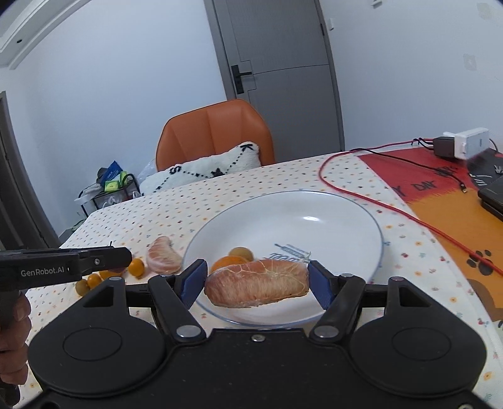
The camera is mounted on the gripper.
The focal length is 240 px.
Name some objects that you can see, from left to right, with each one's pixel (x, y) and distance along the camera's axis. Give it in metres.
orange fruit: [82, 288]; 0.257 m
orange fruit: [94, 279]; 0.269 m
orange fruit: [104, 275]; 0.274 m
black metal rack: [125, 190]; 1.815 m
orange fruit: [136, 268]; 0.281 m
orange leather chair: [217, 128]; 0.949 m
orange fruit: [225, 261]; 0.214 m
white black pillow: [244, 156]; 0.872 m
gray door: [277, 61]; 1.575 m
white plate: [334, 231]; 0.268 m
black electronic device: [391, 346]; 0.045 m

